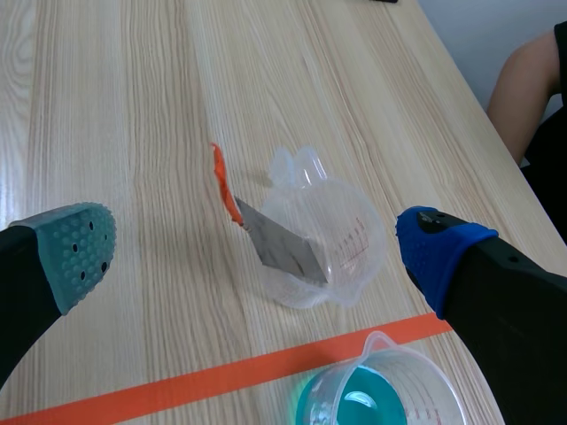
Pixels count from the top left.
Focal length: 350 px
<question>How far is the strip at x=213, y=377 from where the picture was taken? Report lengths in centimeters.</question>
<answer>27 centimeters</answer>
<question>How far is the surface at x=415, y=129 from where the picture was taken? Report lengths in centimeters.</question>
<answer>45 centimeters</answer>
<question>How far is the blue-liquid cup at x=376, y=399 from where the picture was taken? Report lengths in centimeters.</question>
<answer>27 centimeters</answer>
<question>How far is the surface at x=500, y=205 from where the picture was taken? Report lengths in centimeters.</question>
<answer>42 centimeters</answer>
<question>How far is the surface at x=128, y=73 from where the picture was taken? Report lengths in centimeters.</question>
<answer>38 centimeters</answer>
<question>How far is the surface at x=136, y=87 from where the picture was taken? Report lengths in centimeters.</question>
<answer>37 centimeters</answer>
